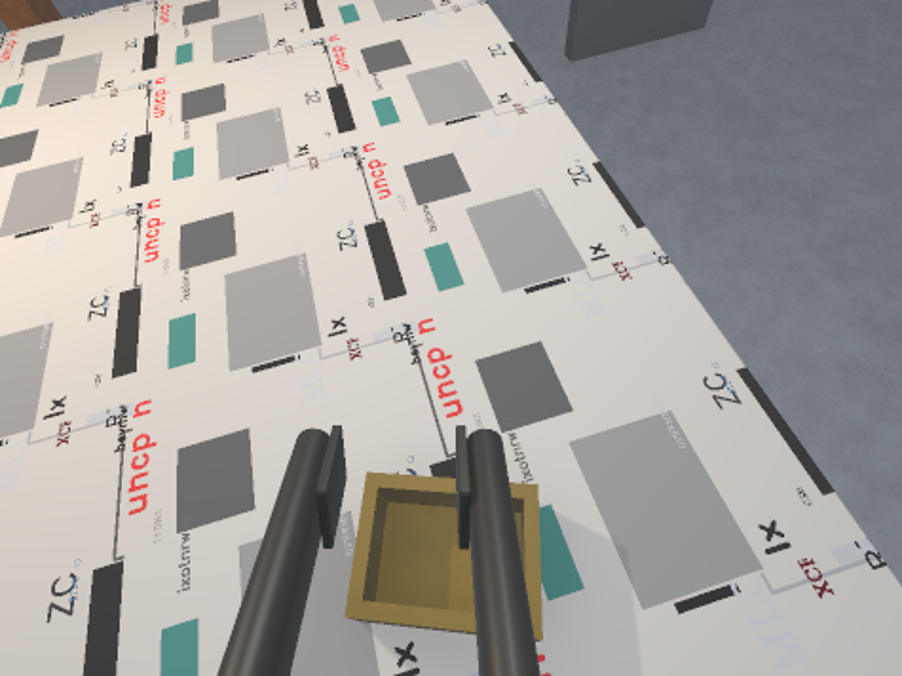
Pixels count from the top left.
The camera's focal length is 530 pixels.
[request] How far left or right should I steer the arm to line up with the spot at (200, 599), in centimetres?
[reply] 12.4 to the left
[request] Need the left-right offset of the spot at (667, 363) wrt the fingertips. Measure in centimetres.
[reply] 16.7 to the right
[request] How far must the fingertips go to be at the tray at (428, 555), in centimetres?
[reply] 20.3
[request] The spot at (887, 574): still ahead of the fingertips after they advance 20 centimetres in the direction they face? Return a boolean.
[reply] False
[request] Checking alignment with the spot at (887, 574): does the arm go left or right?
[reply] right
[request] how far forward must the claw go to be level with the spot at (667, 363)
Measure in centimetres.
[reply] 19.9
